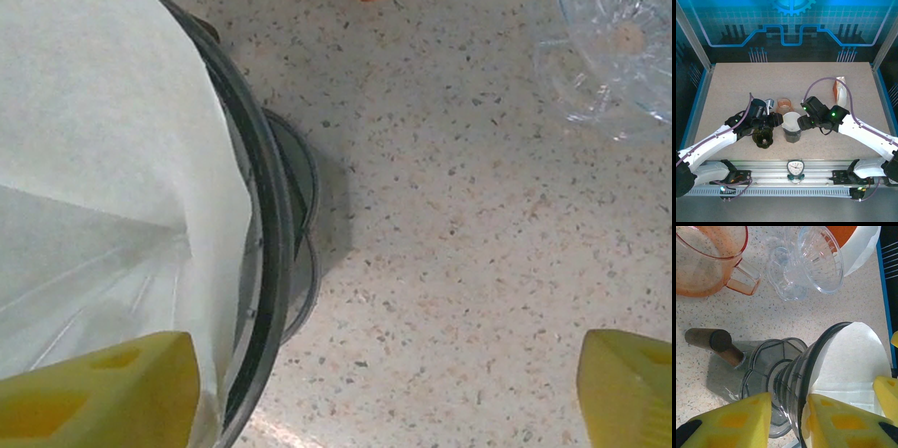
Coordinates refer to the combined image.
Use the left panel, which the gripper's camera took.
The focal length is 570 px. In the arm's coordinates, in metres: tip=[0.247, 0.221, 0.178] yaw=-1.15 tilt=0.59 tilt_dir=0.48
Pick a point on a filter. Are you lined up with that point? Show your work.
Filter: pixel (43, 115)
Going straight down, the gripper lands at: (401, 274)
Offset right in the image ≈ -0.067 m
Offset up in the image ≈ 0.043 m
Image right, in the arm's axes = (cos(yaw), sin(yaw)) = (cos(-1.15), sin(-1.15)) = (0.408, -0.913)
Image up, in the arm's axes = (-sin(yaw), cos(yaw)) = (0.913, 0.408)
Move = offset right × image right + offset up × image up = -0.067 × (0.408, -0.913) + 0.043 × (0.913, 0.408) = (0.012, 0.079) m
Target = tip + move = (0.247, 0.221) + (0.012, 0.079) = (0.259, 0.300) m
Length of the move = √(0.012² + 0.079²) = 0.080 m
Lined up (within 0.02 m)? 0.080 ≥ 0.02, so no
